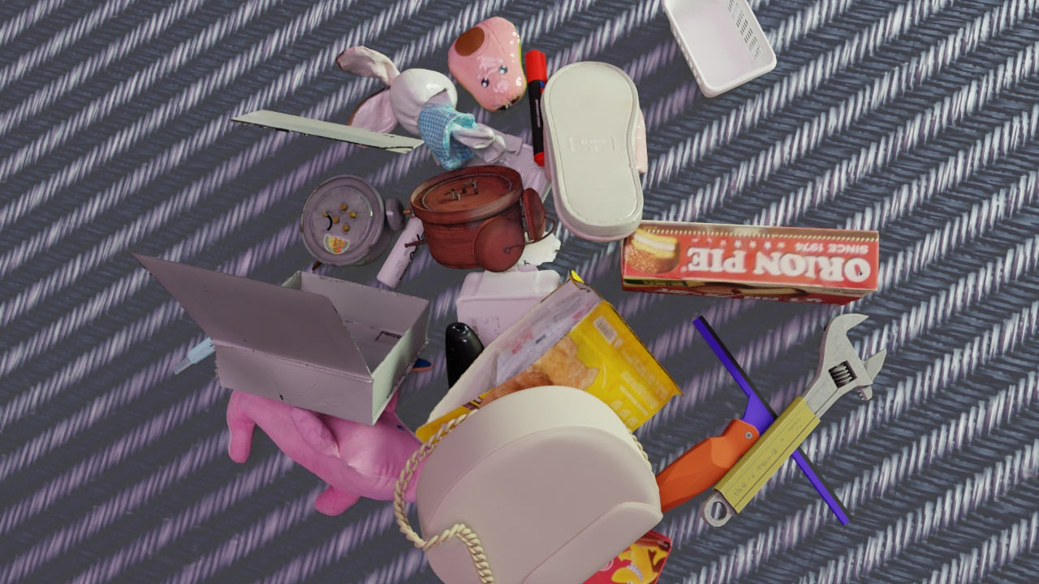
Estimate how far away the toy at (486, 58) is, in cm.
84.9
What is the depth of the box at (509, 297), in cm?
80.7
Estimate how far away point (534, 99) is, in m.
0.825
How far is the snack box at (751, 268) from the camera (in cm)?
75.1
